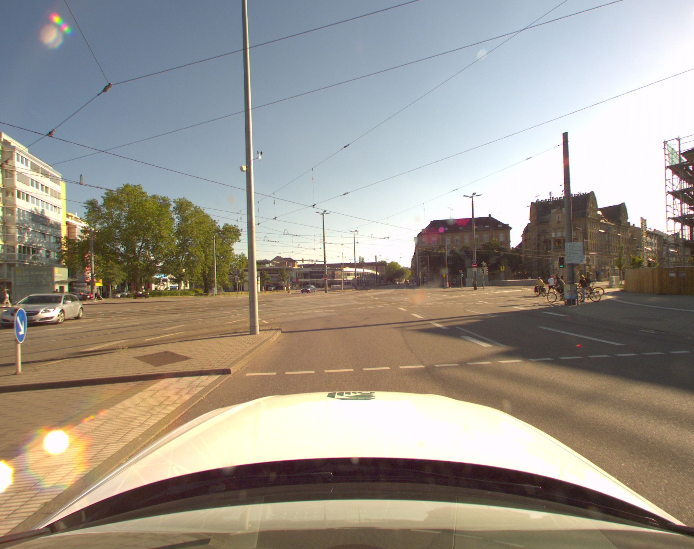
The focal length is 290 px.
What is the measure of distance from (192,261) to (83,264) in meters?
16.3

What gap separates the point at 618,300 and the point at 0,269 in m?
70.9

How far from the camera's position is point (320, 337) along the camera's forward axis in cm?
849

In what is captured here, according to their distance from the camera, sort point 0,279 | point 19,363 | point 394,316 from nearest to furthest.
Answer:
1. point 19,363
2. point 394,316
3. point 0,279

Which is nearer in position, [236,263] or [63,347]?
[63,347]

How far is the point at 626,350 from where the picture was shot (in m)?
6.61

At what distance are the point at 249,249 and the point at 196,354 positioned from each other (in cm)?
340

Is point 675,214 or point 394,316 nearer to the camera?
point 394,316

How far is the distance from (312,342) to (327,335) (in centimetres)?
124

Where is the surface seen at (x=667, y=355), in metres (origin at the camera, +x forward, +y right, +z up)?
(6.03, 6.70, -1.67)

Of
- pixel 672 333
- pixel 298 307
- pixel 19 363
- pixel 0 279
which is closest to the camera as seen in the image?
pixel 19 363

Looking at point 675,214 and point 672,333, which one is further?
point 675,214

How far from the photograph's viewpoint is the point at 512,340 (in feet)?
25.7

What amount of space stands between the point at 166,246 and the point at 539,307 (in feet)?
185

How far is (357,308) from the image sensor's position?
17.0 metres

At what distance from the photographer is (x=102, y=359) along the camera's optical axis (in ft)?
19.4

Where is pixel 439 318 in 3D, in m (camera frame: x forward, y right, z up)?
(12.50, 4.01, -1.89)

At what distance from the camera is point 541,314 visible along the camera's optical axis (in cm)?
1377

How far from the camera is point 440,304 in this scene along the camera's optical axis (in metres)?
19.0

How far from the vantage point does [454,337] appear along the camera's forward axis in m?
8.39

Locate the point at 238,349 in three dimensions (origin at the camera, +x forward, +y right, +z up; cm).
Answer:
(650, -244, -166)

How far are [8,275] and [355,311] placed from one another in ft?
185

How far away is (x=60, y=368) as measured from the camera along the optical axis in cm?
537
